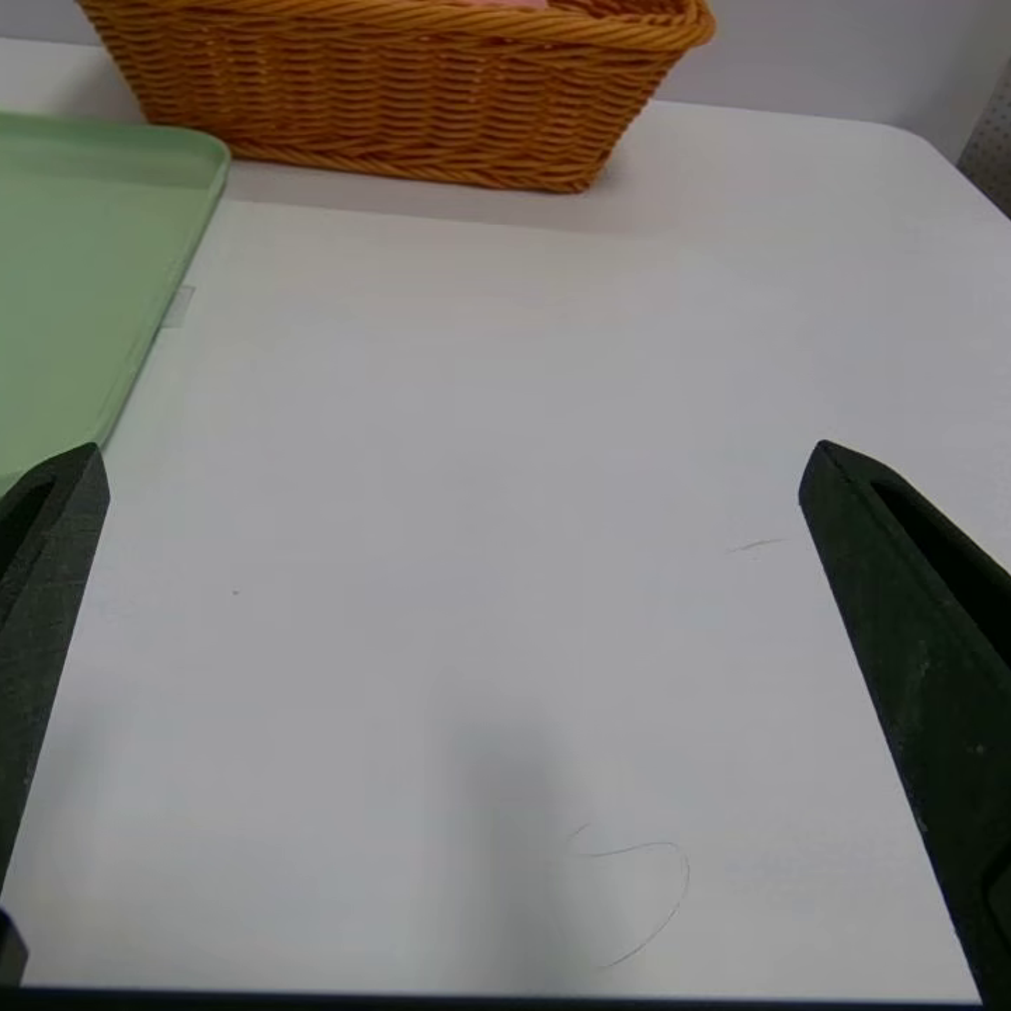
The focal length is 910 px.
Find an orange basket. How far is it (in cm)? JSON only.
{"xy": [417, 89], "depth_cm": 41.1}
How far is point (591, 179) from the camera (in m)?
0.451
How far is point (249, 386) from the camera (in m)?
0.314
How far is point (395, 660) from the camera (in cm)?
23.2
